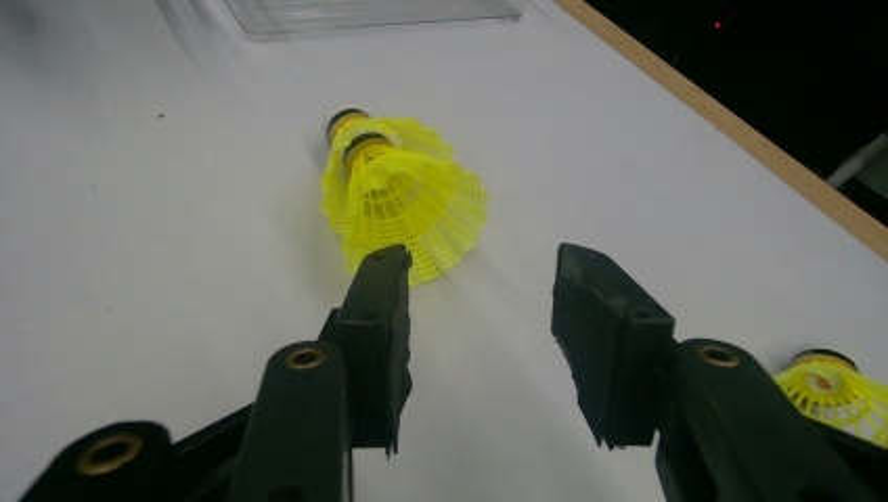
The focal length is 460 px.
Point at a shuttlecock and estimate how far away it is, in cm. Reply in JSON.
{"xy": [405, 199], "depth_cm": 22.0}
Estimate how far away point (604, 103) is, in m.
0.36
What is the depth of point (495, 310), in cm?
21.2
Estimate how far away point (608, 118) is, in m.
0.35
